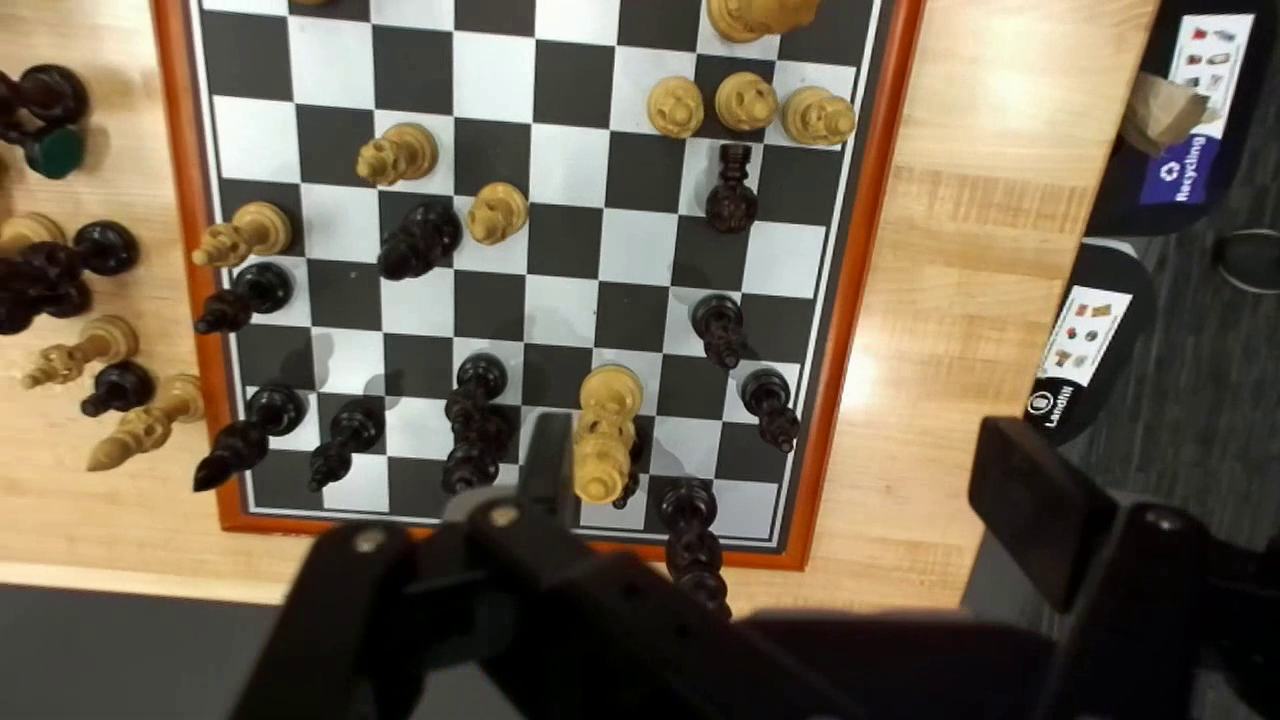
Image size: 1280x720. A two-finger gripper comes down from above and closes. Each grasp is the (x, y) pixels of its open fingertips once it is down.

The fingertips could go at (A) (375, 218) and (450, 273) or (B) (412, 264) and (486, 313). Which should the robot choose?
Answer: A

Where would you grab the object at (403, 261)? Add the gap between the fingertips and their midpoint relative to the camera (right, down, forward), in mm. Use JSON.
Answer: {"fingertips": [[366, 198], [458, 296]], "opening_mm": 61, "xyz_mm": [-108, -54, 348]}

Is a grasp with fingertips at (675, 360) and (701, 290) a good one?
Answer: No

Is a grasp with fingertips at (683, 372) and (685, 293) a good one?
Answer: No

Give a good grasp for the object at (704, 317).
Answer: [[690, 351], [748, 311]]

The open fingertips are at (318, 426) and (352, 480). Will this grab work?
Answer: Yes

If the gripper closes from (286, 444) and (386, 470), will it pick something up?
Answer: Yes

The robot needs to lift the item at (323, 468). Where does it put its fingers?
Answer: [[296, 422], [378, 480]]

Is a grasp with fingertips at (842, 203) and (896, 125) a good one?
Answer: No

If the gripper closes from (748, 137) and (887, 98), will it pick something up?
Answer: No

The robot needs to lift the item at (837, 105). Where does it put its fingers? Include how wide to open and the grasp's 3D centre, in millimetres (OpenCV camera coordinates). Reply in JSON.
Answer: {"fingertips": [[800, 160], [844, 73]], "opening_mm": 43, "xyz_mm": [85, -115, 347]}

